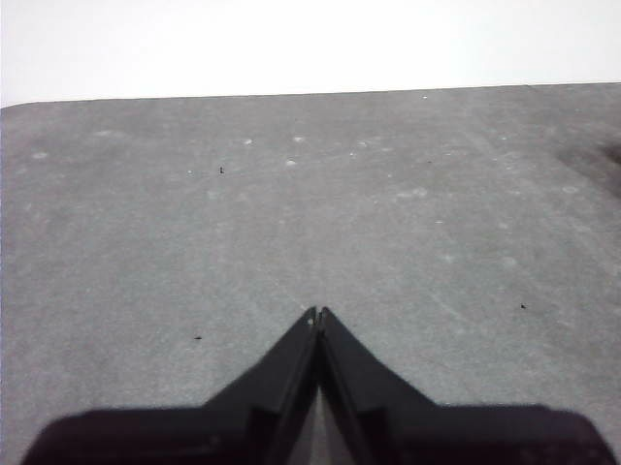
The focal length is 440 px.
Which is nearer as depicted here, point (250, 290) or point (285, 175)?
point (250, 290)

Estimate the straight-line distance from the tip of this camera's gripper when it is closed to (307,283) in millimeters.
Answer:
189

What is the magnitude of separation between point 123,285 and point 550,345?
28.8cm

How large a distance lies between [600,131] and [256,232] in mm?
491

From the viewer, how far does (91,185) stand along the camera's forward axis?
1.453 ft

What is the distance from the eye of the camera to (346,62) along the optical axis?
0.688m

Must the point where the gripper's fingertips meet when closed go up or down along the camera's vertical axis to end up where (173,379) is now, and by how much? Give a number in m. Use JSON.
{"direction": "down", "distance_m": 0.056}

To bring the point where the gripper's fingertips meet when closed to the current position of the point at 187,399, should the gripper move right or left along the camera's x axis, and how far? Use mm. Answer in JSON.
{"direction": "left", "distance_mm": 70}

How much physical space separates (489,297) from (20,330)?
31.0 centimetres

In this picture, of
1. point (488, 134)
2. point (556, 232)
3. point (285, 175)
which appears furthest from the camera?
point (488, 134)

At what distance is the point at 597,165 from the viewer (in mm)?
497

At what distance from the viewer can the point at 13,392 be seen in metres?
0.242

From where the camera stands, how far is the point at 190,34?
63.5 cm

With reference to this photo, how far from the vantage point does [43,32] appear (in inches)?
23.84

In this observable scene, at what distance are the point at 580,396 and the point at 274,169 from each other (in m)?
0.343

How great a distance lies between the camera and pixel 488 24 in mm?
687

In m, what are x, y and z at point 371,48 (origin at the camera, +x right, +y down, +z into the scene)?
(0.082, -0.285, 0.683)

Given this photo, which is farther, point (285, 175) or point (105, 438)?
point (285, 175)

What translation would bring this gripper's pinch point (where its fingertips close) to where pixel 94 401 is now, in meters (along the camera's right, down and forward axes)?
(-0.120, 0.064, 0.105)

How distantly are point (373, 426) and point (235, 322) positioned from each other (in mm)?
233

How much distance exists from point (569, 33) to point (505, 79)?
11.6 centimetres

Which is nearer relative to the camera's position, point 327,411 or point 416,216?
point 327,411

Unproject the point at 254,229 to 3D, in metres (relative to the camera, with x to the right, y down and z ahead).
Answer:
(-0.055, -0.003, 0.379)

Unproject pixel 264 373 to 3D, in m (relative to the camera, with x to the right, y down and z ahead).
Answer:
(-0.011, 0.029, 0.091)

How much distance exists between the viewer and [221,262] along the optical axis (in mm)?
341

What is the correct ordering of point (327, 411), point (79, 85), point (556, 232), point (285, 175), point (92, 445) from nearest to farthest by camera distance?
point (92, 445), point (327, 411), point (556, 232), point (285, 175), point (79, 85)

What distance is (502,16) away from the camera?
684 millimetres
